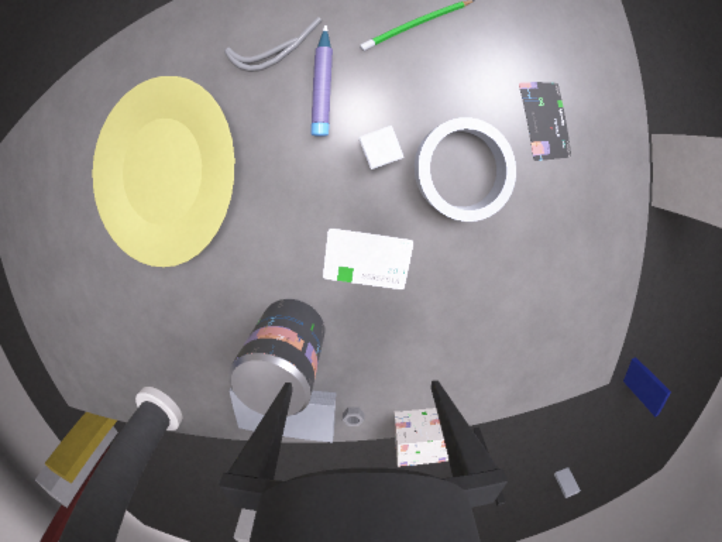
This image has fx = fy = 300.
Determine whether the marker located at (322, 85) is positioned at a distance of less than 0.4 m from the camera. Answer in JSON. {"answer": true}
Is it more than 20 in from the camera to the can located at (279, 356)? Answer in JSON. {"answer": false}
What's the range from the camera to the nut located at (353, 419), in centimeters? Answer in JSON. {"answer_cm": 37.6}
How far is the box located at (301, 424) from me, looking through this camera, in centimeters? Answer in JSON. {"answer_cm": 35.4}
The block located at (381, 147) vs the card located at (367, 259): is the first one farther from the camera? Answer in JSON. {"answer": false}
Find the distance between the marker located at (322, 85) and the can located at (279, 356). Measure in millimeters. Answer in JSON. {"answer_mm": 235}
